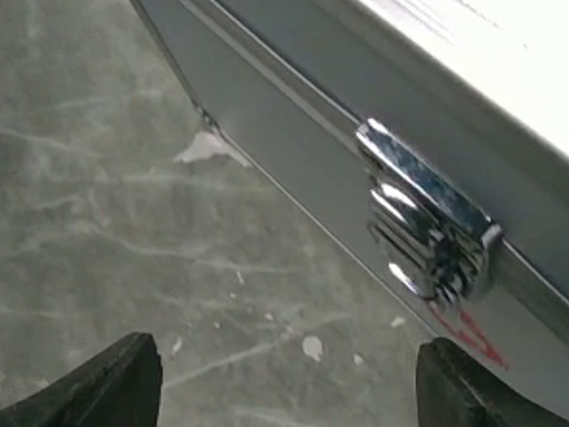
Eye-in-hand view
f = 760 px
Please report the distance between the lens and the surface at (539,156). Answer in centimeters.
9.7 cm
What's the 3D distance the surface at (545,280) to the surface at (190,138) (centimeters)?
18.5 cm
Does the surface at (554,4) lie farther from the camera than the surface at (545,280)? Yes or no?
no
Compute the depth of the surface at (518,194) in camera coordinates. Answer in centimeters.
11.0 cm
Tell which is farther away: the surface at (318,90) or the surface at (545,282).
the surface at (318,90)
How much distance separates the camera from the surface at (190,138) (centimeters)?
28.6 cm
